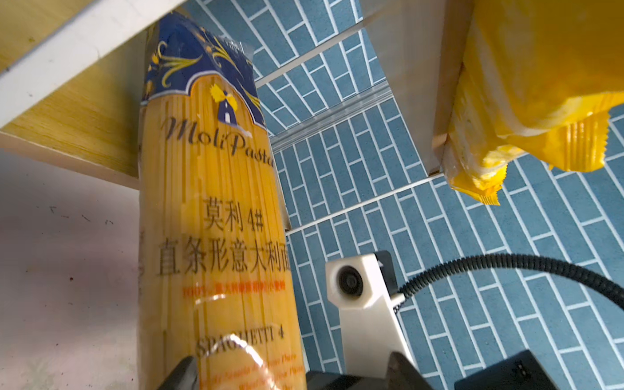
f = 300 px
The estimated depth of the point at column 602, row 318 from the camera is 22.5 inches.
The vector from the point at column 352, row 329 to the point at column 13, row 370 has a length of 9.7 inches.
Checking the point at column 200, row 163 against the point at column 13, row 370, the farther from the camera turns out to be the point at column 13, row 370.
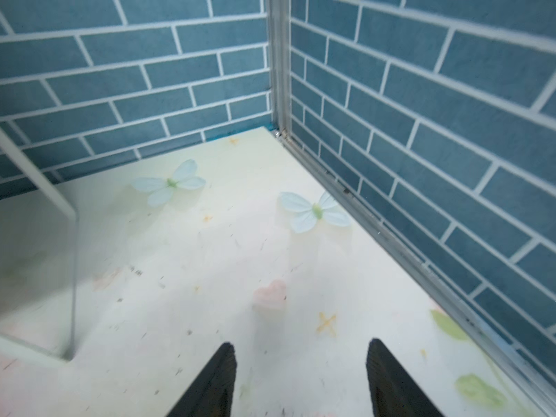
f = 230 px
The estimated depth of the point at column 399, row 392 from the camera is 2.4 inches.
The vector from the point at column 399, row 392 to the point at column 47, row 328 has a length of 13.3 inches.
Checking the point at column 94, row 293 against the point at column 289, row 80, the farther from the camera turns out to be the point at column 289, row 80.
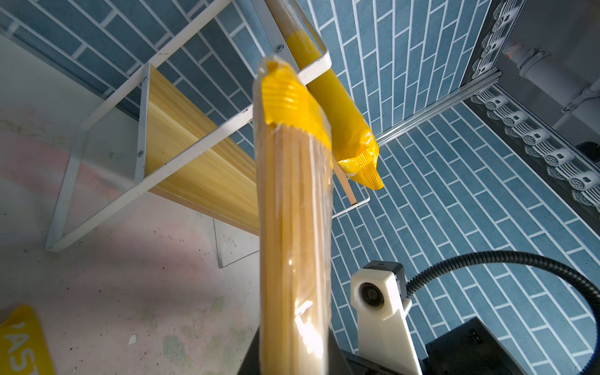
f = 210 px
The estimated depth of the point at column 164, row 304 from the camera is 13.4 inches.
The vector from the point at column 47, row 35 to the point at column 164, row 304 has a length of 17.6 inches.
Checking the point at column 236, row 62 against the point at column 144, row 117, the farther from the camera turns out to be the point at column 236, row 62.
